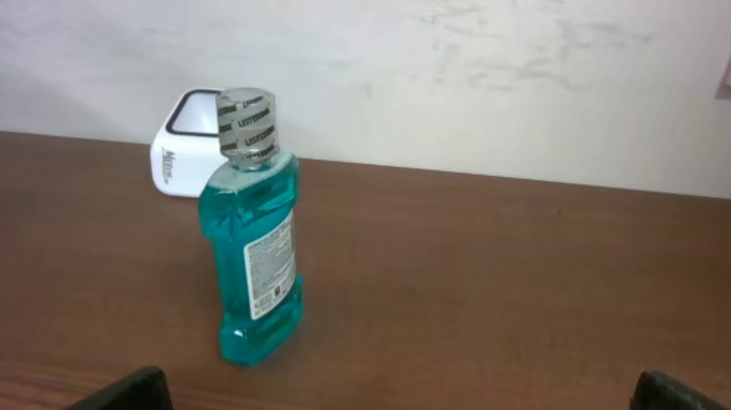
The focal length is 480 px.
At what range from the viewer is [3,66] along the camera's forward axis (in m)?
0.66

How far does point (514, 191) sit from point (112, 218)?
44.9 cm

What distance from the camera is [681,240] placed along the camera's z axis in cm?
48.7

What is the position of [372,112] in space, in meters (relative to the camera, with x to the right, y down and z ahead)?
(0.011, -0.117, 0.606)

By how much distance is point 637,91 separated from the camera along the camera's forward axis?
54.2 centimetres

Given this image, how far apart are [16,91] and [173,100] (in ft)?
0.72

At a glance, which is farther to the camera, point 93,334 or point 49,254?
point 49,254

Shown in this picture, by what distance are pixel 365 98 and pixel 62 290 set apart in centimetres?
37.8

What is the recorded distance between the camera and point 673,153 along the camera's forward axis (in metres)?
0.57

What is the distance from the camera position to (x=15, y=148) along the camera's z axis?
0.65 m

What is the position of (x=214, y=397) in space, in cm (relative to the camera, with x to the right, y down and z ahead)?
(-9.3, 12.0, 29.9)

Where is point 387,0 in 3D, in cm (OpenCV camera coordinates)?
(2.6, -23.2, 54.4)

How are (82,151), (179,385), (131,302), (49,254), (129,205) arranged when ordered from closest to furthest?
(179,385), (131,302), (49,254), (129,205), (82,151)

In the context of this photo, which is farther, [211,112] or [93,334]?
[211,112]

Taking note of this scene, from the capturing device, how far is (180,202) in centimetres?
52.5

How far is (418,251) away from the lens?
454mm

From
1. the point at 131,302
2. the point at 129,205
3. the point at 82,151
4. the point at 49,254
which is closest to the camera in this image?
the point at 131,302

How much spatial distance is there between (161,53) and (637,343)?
2.004 ft

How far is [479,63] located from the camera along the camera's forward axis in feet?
1.83

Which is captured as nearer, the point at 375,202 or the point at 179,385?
the point at 179,385

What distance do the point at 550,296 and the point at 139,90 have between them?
56.3 cm

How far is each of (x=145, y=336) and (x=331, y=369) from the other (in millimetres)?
137

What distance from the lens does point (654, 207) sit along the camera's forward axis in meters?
0.56
